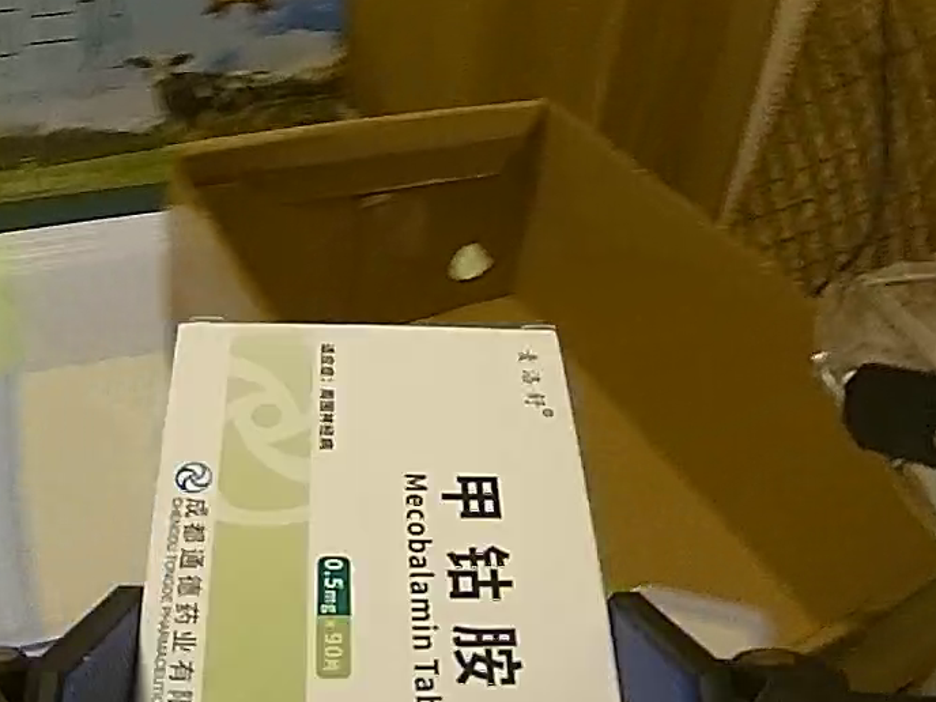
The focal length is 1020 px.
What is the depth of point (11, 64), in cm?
55.4
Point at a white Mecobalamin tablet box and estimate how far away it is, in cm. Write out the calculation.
Position in the image: (378, 674)
Edges: (143, 615), (606, 622)
Size in pixels = sqrt((606 - 143)**2 + (622 - 615)**2) = 463 px
Physical size ~ 6.7 cm
Depth = focal length * physical size / size in pixels = 1020 * 6.7 / 463 = 14.8 cm
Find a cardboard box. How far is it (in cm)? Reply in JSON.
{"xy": [99, 17], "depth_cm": 55.7}
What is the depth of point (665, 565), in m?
0.452
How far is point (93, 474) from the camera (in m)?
0.465
